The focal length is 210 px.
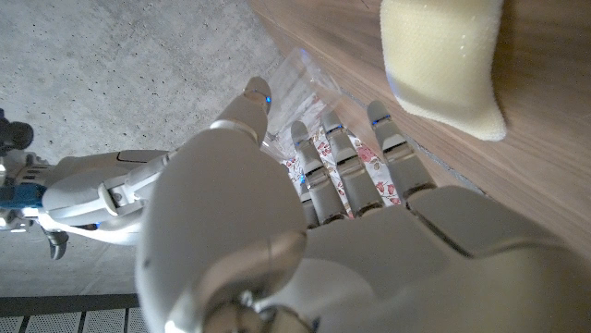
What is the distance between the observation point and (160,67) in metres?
0.651

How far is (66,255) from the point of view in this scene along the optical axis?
0.927m

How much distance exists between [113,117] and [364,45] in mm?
810

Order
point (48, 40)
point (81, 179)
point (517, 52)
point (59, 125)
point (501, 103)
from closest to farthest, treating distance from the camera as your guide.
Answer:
point (517, 52) < point (501, 103) < point (81, 179) < point (48, 40) < point (59, 125)

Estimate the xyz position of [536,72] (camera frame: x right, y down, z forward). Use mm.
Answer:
(121, -45, 102)

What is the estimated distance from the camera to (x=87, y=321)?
42.20 inches

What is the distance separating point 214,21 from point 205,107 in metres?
0.265

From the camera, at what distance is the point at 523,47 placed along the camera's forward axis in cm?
9.8

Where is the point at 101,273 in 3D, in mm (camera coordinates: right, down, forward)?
(-997, 489, 1080)

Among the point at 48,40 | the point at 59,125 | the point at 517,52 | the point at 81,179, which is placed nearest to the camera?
the point at 517,52

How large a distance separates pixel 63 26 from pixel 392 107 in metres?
0.794

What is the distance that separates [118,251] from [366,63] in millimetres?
1339

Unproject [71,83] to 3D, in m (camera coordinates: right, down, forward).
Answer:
(-0.628, -0.231, 0.588)

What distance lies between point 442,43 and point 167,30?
738 mm

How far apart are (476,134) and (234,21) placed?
73.7 cm

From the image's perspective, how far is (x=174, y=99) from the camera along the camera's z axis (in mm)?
722

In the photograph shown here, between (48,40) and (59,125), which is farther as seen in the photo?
(59,125)

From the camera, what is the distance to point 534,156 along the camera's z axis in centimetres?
13.8

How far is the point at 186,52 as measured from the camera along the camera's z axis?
65.5 centimetres

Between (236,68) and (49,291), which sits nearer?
(236,68)

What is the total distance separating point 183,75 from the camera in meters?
0.689

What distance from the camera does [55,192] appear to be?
0.154 m
